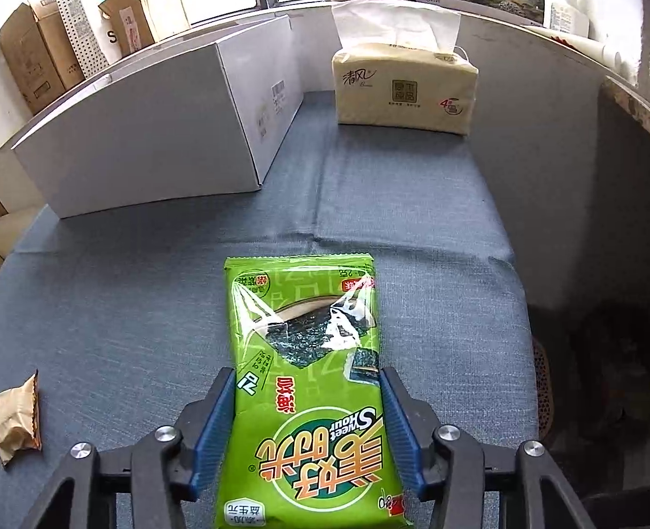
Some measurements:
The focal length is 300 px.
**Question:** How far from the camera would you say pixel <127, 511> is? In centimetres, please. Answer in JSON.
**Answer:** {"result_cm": 8.7}

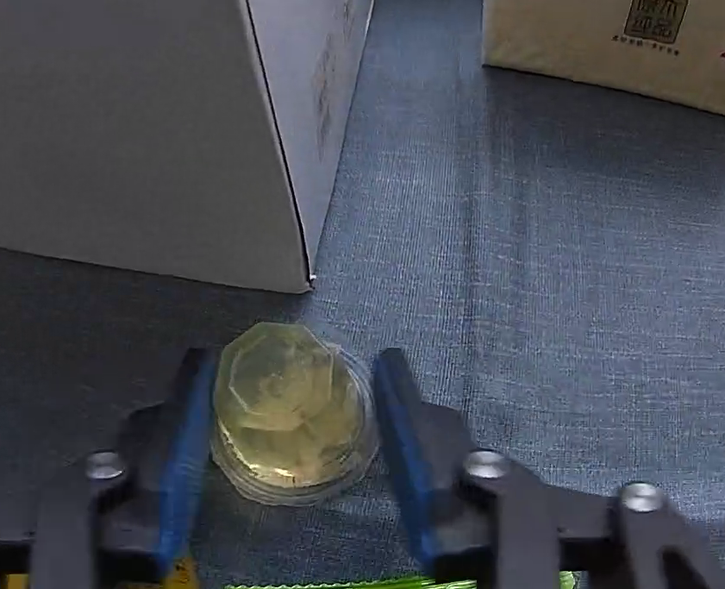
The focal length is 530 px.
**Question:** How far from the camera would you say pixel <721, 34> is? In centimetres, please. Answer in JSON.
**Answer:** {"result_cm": 15.3}

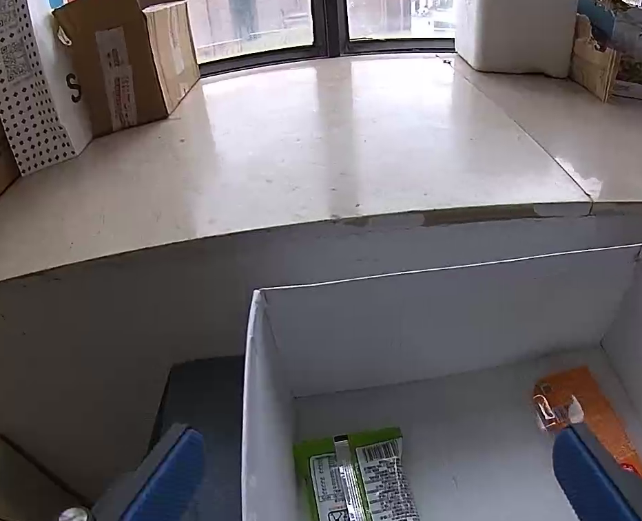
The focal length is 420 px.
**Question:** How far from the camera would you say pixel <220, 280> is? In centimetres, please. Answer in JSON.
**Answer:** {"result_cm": 31.6}

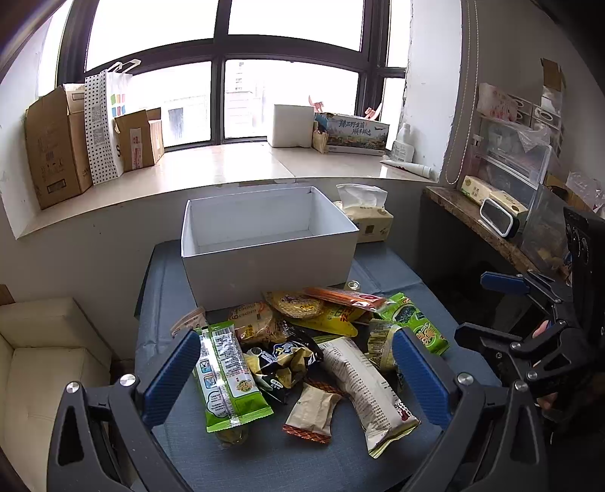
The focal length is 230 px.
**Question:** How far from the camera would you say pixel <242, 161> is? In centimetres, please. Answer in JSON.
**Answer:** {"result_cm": 64.5}

